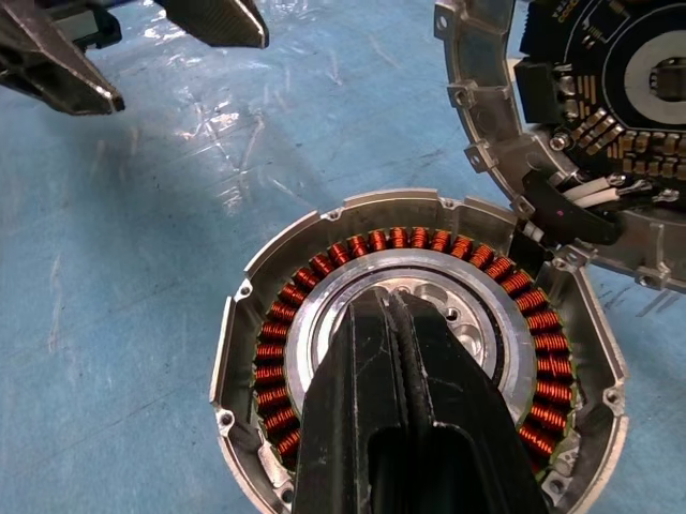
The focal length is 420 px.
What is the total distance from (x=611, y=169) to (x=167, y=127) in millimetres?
207

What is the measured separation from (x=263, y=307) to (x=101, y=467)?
0.067 m

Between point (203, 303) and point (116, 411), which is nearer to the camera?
point (116, 411)

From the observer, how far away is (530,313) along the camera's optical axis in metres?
0.108

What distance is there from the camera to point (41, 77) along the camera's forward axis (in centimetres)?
10.5

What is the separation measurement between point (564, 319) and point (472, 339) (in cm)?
2.5

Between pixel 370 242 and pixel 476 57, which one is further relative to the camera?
pixel 370 242

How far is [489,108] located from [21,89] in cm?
12.2

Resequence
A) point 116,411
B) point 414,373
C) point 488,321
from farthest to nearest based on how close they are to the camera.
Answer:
1. point 116,411
2. point 488,321
3. point 414,373

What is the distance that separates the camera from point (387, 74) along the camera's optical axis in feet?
0.738

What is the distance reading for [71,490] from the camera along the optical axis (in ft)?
0.387

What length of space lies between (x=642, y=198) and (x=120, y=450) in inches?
5.91

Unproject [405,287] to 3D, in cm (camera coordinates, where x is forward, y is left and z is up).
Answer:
(11.5, -1.8, -0.8)

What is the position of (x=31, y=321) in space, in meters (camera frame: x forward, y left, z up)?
(0.157, 0.116, -0.024)

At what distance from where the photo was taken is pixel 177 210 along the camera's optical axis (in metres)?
0.183

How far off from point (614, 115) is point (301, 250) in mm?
83

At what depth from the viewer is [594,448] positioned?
0.297ft

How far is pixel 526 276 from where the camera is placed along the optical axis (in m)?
0.114

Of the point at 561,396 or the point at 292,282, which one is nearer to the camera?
the point at 561,396

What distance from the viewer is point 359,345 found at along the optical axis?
0.072m

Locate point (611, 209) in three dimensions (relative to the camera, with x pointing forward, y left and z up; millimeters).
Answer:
(95, -61, 11)

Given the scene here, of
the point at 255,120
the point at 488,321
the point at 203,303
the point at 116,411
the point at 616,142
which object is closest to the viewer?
the point at 616,142

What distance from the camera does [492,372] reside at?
0.327ft
